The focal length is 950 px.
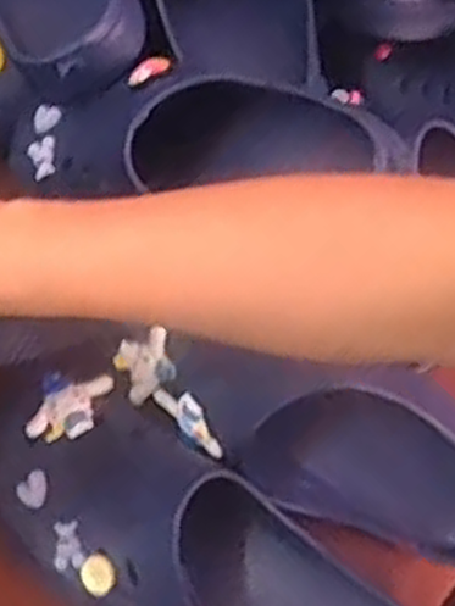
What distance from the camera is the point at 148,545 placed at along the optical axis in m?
0.532

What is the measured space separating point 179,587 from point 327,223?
23.7cm

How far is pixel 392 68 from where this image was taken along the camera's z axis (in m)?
0.738

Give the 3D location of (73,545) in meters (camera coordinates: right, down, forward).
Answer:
(-0.087, 0.137, 0.548)

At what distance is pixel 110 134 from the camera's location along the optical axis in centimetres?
59.1

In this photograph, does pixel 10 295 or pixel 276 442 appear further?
pixel 276 442

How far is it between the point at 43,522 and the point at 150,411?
0.089m

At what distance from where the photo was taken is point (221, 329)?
405 mm

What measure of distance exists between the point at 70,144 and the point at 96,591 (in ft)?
0.883

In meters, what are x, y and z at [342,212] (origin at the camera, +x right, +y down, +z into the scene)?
(0.046, -0.036, 0.382)

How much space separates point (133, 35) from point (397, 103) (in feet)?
0.777

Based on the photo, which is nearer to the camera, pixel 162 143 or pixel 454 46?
pixel 162 143

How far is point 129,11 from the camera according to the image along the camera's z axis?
0.592 metres

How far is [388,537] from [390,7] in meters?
0.357

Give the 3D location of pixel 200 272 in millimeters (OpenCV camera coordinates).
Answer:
(-11, -13, 398)

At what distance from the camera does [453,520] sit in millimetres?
577

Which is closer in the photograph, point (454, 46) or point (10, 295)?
point (10, 295)

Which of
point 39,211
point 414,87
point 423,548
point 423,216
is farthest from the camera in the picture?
point 414,87

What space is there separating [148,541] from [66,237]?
20.7 cm

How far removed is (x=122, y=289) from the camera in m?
0.403

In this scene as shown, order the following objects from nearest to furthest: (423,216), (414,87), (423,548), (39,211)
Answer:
(423,216) → (39,211) → (423,548) → (414,87)

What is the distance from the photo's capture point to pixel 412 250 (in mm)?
370

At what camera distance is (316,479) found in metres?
0.595
